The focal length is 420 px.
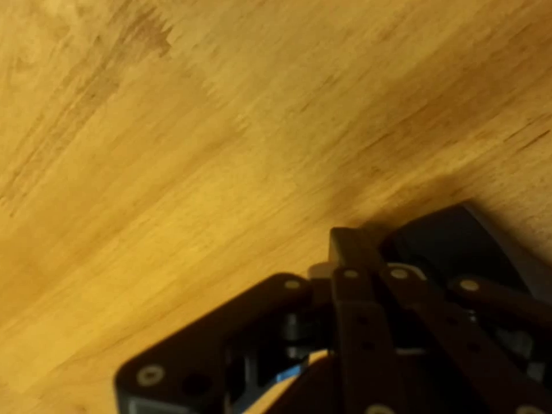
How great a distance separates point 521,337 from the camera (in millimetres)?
107

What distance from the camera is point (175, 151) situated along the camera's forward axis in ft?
0.627

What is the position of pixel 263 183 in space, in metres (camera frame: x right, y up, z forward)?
(-0.006, 0.010, 0.188)

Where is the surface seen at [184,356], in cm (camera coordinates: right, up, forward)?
(-2.0, -3.2, 9.1)

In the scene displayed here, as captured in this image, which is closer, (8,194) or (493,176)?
(493,176)

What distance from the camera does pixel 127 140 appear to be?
19.4 centimetres

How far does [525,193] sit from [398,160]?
5.0 cm

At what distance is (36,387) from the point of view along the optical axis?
0.280 meters

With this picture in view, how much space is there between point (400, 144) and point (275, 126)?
0.051 m

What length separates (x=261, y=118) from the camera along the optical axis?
0.177 meters

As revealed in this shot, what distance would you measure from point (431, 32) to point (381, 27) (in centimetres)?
1.8

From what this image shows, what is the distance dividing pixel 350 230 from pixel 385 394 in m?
0.095

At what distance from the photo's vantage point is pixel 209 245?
0.679ft

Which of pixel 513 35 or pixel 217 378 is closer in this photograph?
pixel 217 378

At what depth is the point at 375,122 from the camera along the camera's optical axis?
0.167m

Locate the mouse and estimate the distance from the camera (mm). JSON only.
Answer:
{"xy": [448, 245], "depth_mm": 161}

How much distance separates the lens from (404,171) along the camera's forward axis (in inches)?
6.79

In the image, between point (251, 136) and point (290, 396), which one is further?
point (251, 136)
